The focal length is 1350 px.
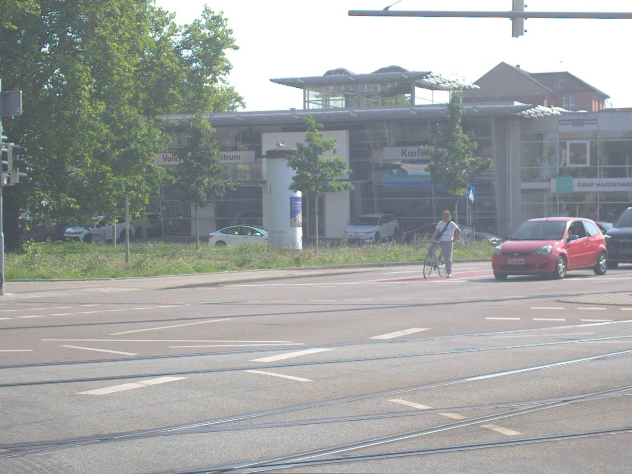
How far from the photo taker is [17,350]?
14787 mm

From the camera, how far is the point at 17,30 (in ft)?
170

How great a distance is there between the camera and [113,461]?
8.17 m

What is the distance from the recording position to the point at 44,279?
3111cm

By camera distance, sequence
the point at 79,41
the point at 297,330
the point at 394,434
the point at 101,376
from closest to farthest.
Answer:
the point at 394,434 → the point at 101,376 → the point at 297,330 → the point at 79,41

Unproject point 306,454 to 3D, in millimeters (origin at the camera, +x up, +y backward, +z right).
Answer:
(-1350, -8446, -61)

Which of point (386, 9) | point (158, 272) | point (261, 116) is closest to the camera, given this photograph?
point (386, 9)

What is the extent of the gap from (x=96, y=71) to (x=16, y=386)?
3827 centimetres

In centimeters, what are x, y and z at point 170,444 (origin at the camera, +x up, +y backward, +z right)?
(-133, -869, -94)

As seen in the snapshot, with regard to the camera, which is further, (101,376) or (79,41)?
(79,41)

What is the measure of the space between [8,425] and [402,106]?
6512 centimetres

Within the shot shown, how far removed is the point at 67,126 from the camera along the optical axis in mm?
49823

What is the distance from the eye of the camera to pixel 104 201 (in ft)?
187

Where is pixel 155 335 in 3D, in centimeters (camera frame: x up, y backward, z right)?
(-119, -1646, -196)

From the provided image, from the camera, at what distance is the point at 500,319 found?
1902cm

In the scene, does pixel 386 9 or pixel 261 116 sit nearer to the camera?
pixel 386 9

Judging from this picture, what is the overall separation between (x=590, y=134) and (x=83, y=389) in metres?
71.4

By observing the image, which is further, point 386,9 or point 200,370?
point 386,9

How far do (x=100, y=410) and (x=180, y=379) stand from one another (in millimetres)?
2140

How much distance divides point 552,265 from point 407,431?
22477 mm

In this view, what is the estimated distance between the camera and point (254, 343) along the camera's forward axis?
15625mm

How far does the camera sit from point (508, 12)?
2893cm

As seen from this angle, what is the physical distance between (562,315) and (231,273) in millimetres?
16133
